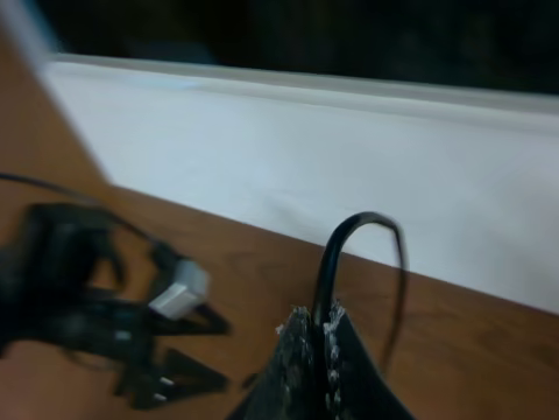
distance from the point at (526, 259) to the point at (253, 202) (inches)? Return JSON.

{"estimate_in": 21.7}

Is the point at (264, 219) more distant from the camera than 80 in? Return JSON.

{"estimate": false}

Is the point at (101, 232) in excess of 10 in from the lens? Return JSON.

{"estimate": true}

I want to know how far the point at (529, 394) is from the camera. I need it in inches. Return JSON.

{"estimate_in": 21.4}

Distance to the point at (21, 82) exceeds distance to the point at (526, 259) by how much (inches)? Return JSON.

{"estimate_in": 13.2}

